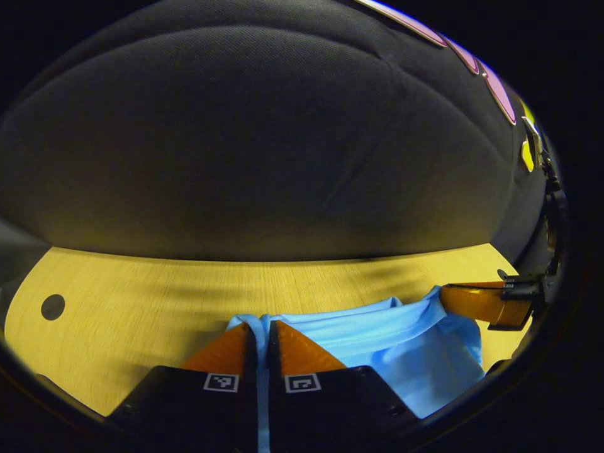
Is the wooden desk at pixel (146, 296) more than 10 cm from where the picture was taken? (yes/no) Yes.
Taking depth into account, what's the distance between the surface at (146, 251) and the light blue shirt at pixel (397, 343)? 32.4 cm.
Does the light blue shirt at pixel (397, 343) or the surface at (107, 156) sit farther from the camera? The light blue shirt at pixel (397, 343).
